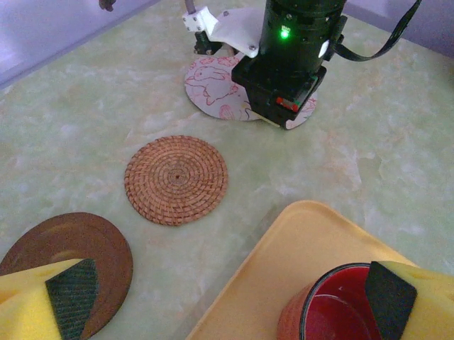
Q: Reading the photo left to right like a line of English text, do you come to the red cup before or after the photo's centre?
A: after
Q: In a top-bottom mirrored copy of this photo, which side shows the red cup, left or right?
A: right
